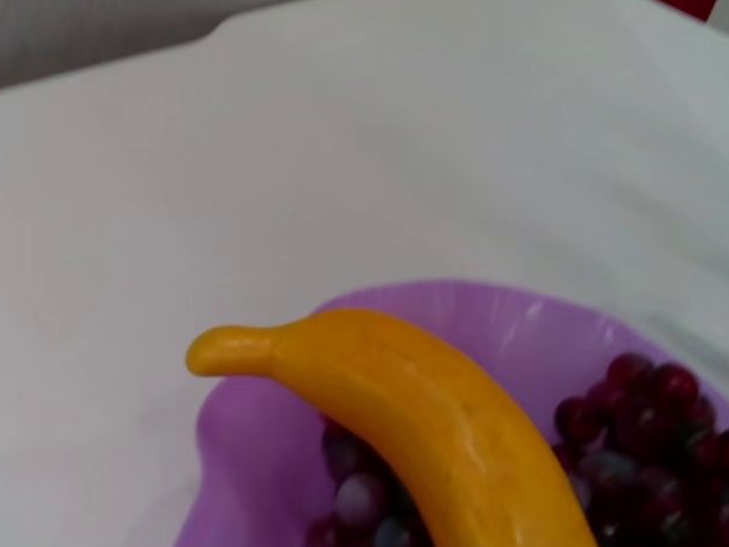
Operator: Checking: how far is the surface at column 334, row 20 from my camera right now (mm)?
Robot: 556mm
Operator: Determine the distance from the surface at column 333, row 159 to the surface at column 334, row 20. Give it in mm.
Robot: 178mm
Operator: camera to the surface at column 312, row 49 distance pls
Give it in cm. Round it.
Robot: 52cm
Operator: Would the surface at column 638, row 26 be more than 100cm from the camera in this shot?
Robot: No
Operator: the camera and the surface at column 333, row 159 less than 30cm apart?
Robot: No
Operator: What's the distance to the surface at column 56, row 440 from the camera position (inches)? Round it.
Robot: 11in
